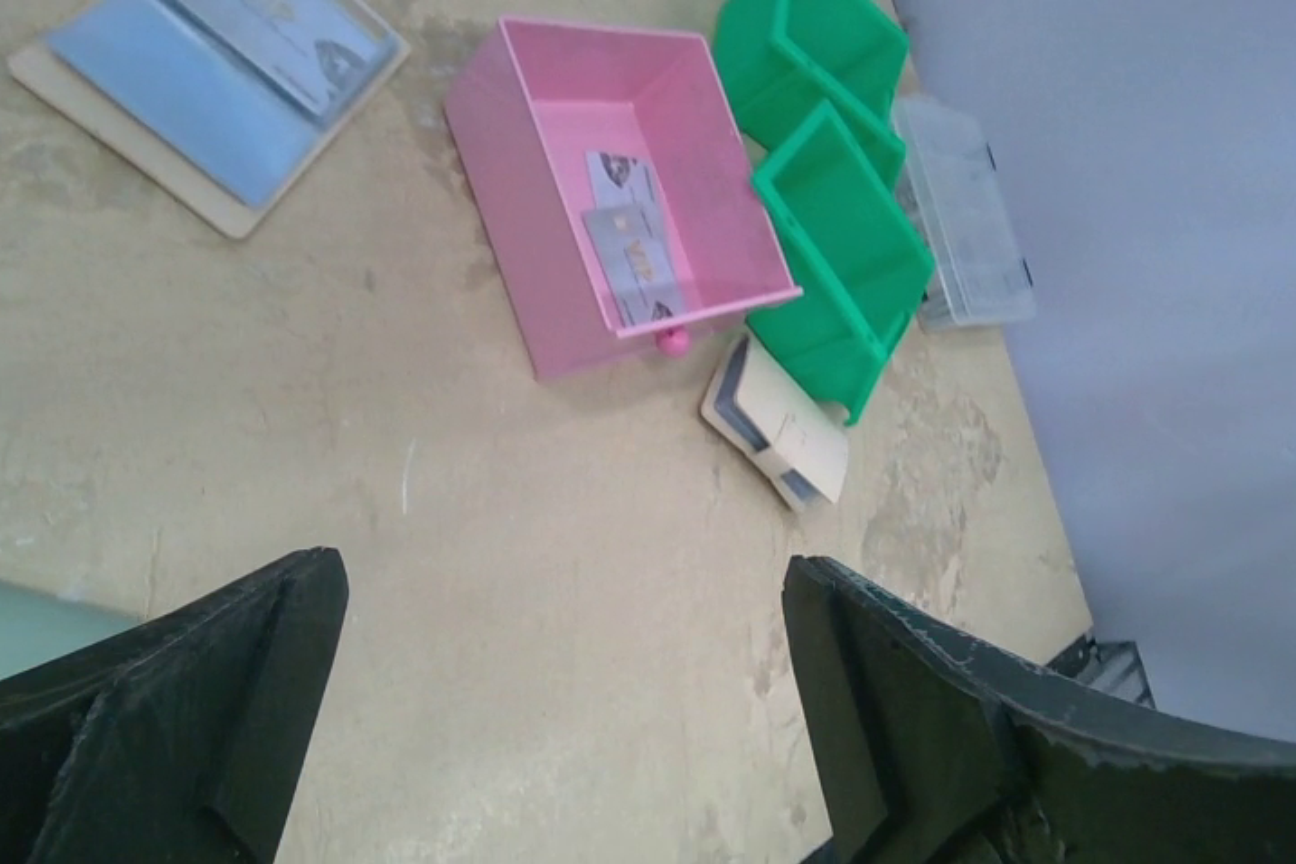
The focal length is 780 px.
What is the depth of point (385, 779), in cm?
33.4
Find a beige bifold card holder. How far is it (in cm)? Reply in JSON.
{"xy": [763, 414], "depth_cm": 48.1}
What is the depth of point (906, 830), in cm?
9.1
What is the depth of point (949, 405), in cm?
67.6
